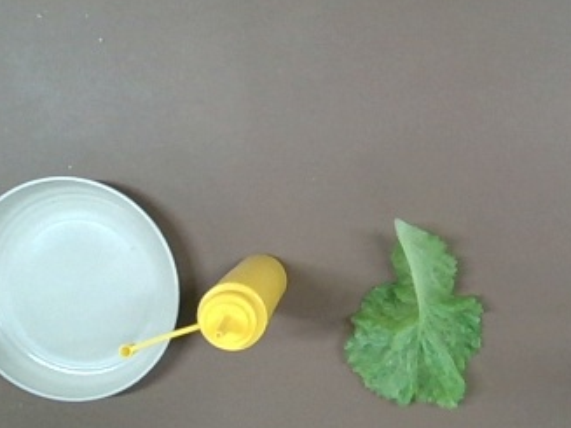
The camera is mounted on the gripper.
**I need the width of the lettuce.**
10.9 cm

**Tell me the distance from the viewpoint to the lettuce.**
57.7 cm

